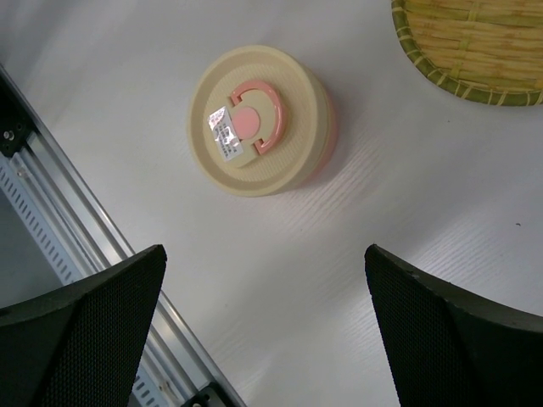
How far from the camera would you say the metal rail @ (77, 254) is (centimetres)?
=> Estimated at 43.6 centimetres.
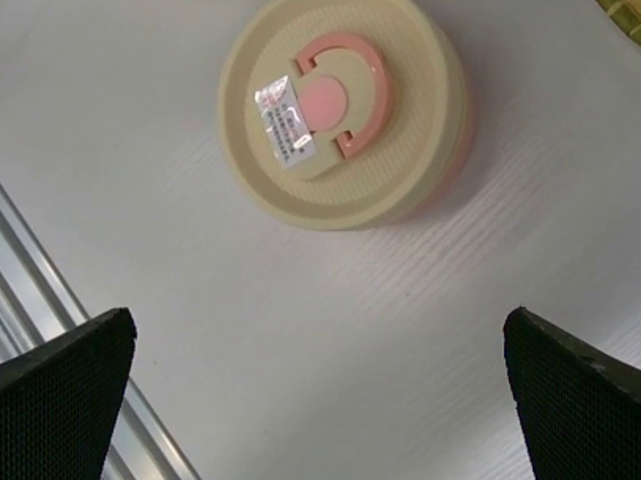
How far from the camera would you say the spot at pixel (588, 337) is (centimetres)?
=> Estimated at 29.8 centimetres.
